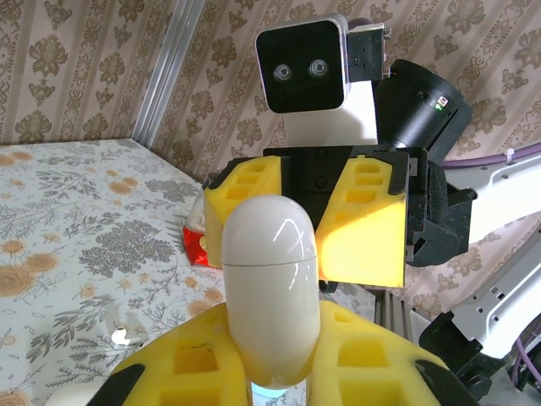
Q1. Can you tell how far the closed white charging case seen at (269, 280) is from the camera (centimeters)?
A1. It's about 6.5 cm away.

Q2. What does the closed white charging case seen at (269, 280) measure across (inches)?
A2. Around 0.8 in, I'd say.

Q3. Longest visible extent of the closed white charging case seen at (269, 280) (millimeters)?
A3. It comes to about 39 mm.

